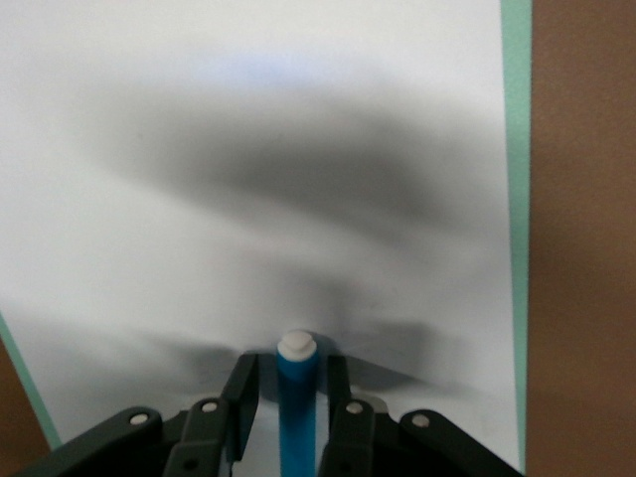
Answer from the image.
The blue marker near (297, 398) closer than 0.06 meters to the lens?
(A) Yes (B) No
B
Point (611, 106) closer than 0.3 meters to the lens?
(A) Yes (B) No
A
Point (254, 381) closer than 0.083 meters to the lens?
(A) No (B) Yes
A
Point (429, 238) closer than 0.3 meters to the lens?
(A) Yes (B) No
A
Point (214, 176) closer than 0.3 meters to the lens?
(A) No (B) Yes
B
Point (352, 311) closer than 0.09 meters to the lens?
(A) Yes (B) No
B
